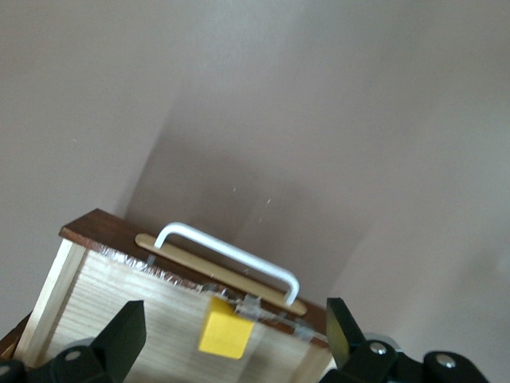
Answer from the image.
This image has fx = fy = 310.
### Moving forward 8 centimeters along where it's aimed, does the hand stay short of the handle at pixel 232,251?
Yes.

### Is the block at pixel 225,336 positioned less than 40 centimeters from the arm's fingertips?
Yes.

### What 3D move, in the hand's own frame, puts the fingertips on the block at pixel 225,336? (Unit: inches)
left by 0.8, down by 4.2, forward by 5.6

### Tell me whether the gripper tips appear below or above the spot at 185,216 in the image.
Below.

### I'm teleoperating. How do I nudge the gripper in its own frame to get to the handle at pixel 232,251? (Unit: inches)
left by 0.5, down by 0.9, forward by 6.4

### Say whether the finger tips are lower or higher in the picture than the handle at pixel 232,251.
Lower.

